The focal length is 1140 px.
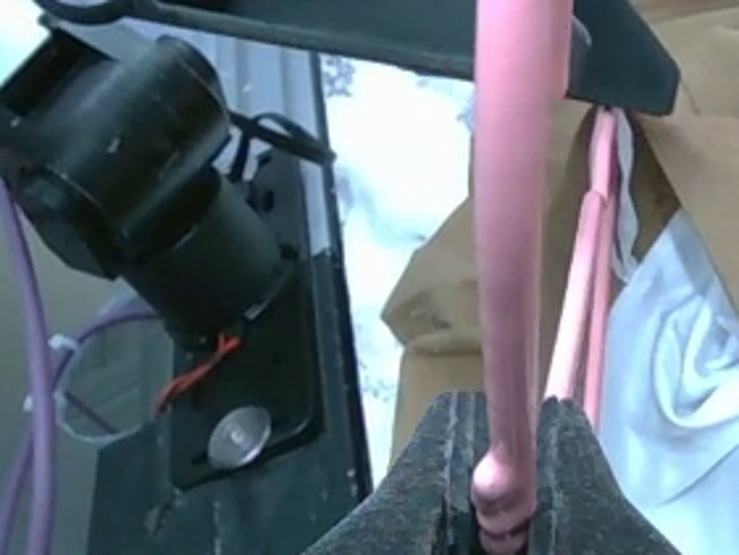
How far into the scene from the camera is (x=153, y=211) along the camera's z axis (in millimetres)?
466

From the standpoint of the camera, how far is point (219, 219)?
500mm

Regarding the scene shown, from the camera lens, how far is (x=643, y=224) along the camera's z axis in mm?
337

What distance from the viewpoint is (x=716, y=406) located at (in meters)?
0.310

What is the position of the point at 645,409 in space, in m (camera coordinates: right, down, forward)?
(0.080, 0.038, 0.322)

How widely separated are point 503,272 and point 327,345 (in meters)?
0.408

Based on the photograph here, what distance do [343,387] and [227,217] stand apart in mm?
89

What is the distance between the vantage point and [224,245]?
0.504 metres

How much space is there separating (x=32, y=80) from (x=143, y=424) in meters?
0.164

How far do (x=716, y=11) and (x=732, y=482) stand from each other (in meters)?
0.229

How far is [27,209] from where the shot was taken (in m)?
0.463

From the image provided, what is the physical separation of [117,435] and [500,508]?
456 mm

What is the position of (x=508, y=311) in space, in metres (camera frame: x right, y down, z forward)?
(0.012, 0.003, 0.098)

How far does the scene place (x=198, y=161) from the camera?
47.4 cm

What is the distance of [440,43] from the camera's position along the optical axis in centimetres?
21.2

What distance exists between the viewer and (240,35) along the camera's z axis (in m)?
0.218

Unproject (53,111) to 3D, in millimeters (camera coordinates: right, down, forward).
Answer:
(-116, -62, 453)
